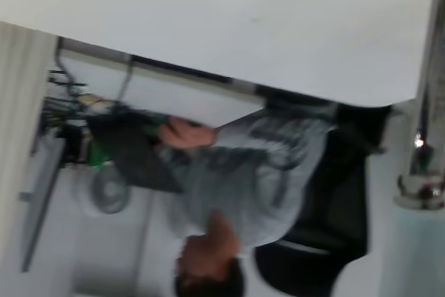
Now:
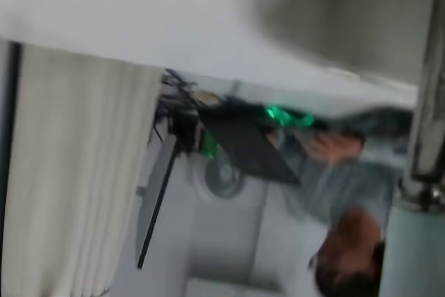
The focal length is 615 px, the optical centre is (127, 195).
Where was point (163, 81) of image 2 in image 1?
[51, 79]
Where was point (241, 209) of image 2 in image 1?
[126, 225]
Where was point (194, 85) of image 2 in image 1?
[83, 87]
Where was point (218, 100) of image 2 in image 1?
[106, 107]
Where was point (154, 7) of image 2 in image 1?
out of view
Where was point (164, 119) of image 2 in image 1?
[50, 129]
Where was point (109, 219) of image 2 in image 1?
out of view
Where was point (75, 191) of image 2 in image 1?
out of view
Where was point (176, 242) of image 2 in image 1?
[62, 259]
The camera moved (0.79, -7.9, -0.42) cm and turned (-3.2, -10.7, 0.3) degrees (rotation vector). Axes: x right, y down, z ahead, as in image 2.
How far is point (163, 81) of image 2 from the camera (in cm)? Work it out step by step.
In image 1: (51, 79)
Lens distortion: small
Without the rotation = (51, 79) rotated by (3.2, 10.7, -0.3) degrees = (165, 44)
Shift in y = 44 - 81 = -37 px
Pixels from centre = 44 - 195 = -151 px
Depth = (focal length × move down - pixels from centre × move ahead) / shift = (615 × (-7.9) - (-151) × (-0.42)) / (-37) = (-4858.5 - 63.42) / (-37) = -4921.92 / (-37) = 133.0 cm
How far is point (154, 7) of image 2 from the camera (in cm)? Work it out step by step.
In image 1: out of view, so can't triangulate
Estimated depth ≈ 43.9 cm
